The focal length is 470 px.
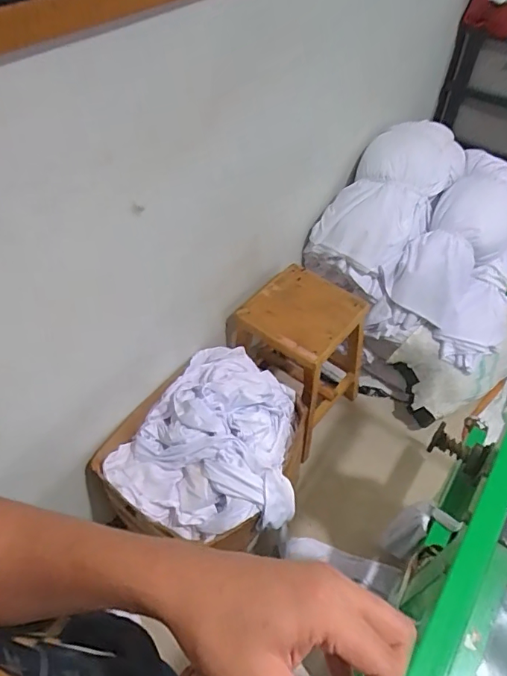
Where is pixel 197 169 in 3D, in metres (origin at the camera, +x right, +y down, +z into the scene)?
(-0.117, -0.356, 0.981)

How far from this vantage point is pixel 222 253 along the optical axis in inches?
50.43

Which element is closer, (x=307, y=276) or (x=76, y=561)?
(x=76, y=561)

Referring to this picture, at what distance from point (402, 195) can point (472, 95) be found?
2.514 ft

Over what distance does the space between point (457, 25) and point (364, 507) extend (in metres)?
1.76

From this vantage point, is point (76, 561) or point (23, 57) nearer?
point (76, 561)

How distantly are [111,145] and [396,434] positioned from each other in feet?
4.45

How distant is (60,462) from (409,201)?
1.22 metres

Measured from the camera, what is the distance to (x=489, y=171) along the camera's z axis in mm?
1517

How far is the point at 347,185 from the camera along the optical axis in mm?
1562

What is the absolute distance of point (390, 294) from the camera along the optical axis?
4.952 feet

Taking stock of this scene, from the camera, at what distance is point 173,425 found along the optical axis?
121.5cm

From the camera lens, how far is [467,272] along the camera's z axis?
1.44m

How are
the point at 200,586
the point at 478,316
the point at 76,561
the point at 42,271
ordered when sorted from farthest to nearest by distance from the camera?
the point at 478,316 → the point at 42,271 → the point at 76,561 → the point at 200,586

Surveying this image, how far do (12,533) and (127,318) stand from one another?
76.4 cm

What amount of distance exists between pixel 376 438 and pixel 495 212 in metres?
0.85

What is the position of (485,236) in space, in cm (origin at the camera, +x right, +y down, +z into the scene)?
(70.4, -30.9, 139.2)

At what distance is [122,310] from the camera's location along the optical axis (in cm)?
105.7

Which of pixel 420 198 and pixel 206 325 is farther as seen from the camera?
pixel 420 198

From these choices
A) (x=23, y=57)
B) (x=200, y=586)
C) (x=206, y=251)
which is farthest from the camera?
(x=206, y=251)

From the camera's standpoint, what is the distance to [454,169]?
61.55 inches

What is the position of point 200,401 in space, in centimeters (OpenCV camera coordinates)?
(-13.3, 15.9, 121.0)

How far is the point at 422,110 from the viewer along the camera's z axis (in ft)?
6.11
